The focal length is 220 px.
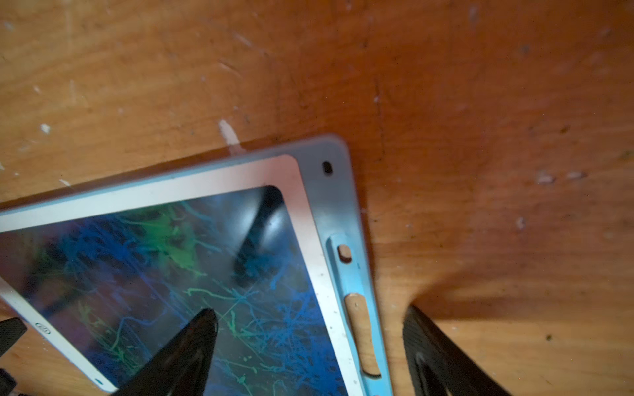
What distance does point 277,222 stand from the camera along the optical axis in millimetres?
85

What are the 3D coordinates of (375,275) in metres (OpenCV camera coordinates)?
(0.026, 0.030, 0.090)

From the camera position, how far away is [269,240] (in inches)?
3.54

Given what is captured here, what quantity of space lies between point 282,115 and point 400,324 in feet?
0.314

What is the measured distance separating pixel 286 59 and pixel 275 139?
0.072 ft

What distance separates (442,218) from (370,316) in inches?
2.06

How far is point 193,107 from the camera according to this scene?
0.242 ft

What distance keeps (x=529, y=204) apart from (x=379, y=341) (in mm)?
80

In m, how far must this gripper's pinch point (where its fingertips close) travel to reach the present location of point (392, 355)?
0.048

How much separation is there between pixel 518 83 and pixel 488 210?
0.109 feet

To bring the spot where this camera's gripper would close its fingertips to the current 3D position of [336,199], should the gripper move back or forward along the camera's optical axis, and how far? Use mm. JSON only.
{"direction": "back", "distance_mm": 19}

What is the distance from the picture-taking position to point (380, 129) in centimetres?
6.6

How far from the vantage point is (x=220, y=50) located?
65mm

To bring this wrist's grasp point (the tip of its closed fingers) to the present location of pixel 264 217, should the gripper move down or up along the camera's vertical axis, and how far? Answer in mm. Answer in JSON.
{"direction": "up", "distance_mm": 42}

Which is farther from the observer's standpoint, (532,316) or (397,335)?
(397,335)

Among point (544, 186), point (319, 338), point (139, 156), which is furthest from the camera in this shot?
point (319, 338)

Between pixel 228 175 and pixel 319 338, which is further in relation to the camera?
pixel 319 338

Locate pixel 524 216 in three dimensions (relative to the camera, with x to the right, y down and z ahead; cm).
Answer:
(6.4, 0.6, 6.7)

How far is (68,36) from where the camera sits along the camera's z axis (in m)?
0.073

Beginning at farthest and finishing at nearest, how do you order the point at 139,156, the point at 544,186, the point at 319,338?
the point at 319,338 > the point at 139,156 > the point at 544,186

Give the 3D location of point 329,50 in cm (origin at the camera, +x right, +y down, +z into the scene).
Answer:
(0.5, -3.6, 6.0)

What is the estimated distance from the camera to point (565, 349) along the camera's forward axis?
0.085 m

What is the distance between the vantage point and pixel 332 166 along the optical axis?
0.072 metres

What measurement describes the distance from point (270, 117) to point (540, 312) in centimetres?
11.5

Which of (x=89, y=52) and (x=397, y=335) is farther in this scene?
(x=397, y=335)

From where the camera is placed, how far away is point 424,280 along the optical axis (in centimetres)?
8.6

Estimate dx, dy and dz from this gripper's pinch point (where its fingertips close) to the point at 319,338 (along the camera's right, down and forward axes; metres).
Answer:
(0.003, 0.016, 0.015)
